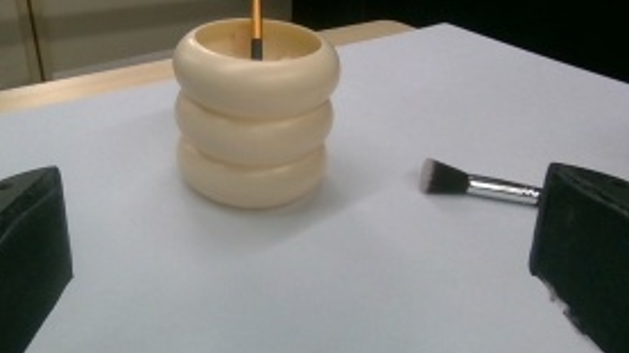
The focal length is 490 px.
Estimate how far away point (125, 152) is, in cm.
36.5
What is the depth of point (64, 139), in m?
0.38
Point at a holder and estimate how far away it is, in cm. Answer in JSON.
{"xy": [256, 112], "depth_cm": 27.2}
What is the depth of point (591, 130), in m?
0.43
